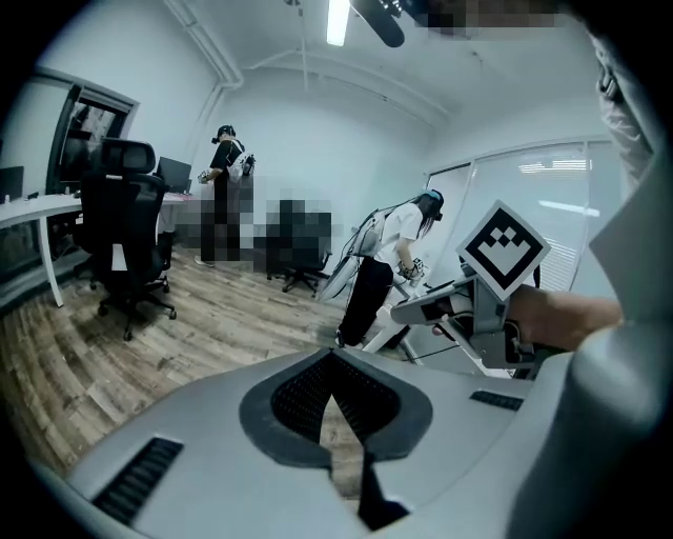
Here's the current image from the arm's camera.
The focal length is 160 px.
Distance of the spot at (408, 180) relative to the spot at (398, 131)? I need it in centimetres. 92
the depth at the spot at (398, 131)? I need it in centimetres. 211
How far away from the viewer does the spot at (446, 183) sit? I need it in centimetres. 179
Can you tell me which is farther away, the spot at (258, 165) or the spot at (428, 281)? spot at (258, 165)
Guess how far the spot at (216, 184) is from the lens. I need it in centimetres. 147
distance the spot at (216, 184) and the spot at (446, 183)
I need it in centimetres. 298
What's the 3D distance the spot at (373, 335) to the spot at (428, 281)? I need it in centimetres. 92
